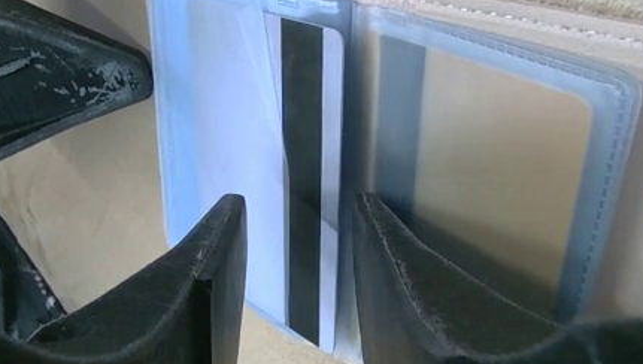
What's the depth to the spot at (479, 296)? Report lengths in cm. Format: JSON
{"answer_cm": 8.8}

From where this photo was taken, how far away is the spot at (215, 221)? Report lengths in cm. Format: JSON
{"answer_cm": 12.2}

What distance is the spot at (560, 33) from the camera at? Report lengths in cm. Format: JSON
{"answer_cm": 11.1}

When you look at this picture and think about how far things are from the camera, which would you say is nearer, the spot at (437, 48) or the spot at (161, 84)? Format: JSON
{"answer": "spot at (437, 48)"}

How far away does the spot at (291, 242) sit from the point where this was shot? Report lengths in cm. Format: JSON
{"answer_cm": 17.1}

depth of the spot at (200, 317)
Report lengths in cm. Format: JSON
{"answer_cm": 8.5}

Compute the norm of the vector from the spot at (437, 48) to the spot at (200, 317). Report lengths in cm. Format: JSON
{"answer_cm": 7.3}

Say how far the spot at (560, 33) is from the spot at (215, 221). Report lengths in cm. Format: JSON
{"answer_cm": 7.0}

